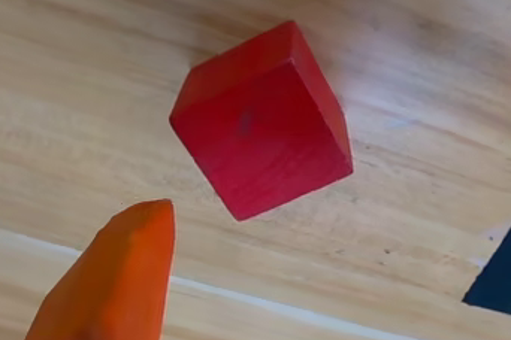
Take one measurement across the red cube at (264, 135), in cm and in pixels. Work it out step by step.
Real size ~ 5.1 cm
Edge pixels: (224, 53), (296, 198)
Apparent size = sqrt((296 - 224)**2 + (198 - 53)**2) = 162 px
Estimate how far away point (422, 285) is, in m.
0.248
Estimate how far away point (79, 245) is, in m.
0.235
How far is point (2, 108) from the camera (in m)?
0.205
